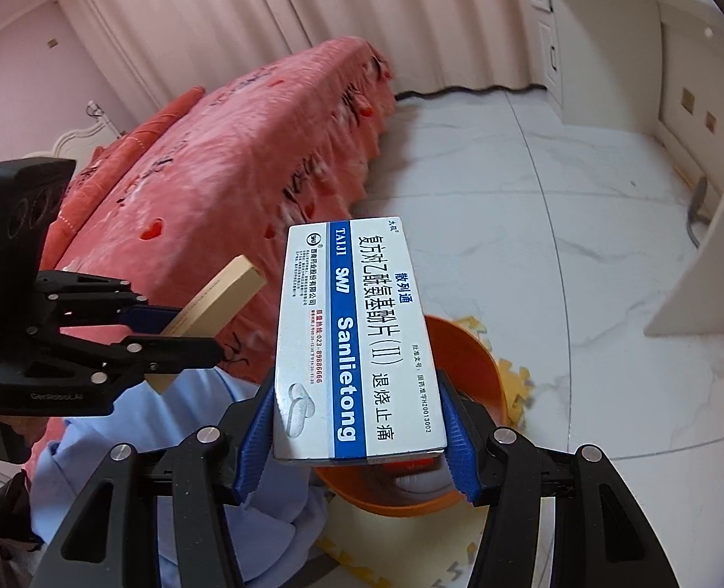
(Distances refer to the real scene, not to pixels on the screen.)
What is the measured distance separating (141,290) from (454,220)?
32.66 inches

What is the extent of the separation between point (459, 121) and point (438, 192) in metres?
0.552

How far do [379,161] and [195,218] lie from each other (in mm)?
968

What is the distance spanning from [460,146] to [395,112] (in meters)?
0.580

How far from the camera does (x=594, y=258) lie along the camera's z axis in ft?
2.183

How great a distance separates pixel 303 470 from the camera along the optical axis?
418 mm

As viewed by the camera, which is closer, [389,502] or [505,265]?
[389,502]

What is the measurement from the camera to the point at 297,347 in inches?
4.41

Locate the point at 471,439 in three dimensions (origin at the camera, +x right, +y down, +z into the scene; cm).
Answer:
(3.1, 4.0, 7.6)

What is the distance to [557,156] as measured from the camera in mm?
929

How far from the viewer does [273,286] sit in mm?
604

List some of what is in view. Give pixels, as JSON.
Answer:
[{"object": "bin", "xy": [475, 359]}]

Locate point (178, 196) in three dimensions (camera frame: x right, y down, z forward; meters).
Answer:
(-0.306, -0.165, 0.440)

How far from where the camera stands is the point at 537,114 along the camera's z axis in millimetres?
1124

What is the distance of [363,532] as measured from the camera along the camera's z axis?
46.8cm

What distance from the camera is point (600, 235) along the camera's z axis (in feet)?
2.276

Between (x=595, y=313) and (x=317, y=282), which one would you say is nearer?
(x=317, y=282)

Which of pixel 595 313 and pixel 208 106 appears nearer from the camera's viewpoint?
pixel 595 313
